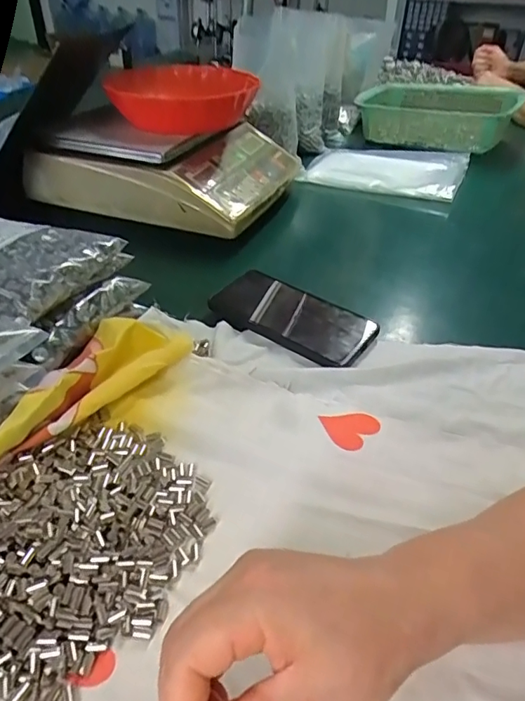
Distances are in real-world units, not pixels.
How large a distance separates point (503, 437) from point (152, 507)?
10.45 inches

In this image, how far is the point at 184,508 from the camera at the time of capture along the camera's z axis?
331mm

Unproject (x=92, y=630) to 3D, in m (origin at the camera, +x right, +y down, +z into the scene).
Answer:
(-0.091, 0.150, 0.269)

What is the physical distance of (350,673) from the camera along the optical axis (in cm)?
18.3

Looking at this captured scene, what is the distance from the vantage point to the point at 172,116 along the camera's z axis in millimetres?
647

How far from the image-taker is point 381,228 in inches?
28.85

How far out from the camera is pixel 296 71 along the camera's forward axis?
0.835 meters

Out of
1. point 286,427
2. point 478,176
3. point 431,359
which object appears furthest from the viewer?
point 478,176

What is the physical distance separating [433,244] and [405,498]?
0.419 meters

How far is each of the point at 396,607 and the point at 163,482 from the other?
0.630 feet

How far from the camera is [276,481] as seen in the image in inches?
13.87

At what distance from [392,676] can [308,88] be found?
885mm

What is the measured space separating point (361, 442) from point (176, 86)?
59.3cm

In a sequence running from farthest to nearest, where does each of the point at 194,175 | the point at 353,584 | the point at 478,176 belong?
the point at 478,176
the point at 194,175
the point at 353,584

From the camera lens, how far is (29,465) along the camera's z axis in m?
0.345

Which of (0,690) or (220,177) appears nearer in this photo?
(0,690)

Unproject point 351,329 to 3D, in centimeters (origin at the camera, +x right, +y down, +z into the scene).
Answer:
(8.5, -2.0, 47.6)

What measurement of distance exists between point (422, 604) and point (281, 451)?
0.181 meters

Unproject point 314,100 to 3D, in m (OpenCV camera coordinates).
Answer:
(0.092, -0.440, 0.883)

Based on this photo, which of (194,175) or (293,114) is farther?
(293,114)

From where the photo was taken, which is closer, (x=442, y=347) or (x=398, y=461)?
(x=398, y=461)

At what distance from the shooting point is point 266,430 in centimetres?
38.8

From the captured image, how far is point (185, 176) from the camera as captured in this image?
2.015 ft
